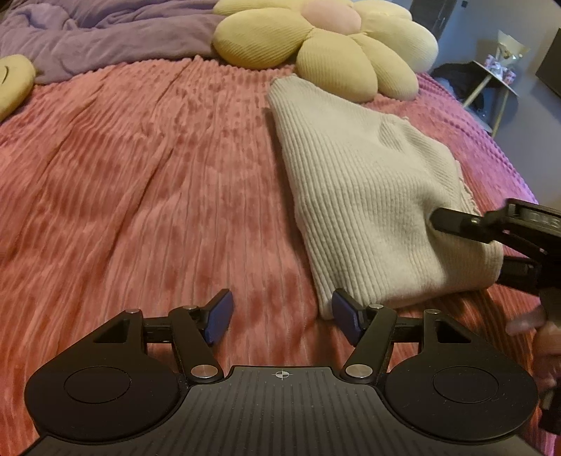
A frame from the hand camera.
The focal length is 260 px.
From where the picture was taken, the spot at pixel [301, 166] is about 20.0 cm away.
In this image, the depth of the spot at pixel [256, 228] is roughly 20.0 cm.
Comparing how far the spot at pixel [369, 66] and the spot at pixel [218, 315] are from the camera, the farther is the spot at pixel [369, 66].
Out of the spot at pixel [462, 148] and the spot at pixel [159, 307], the one further from the camera is the spot at pixel [462, 148].
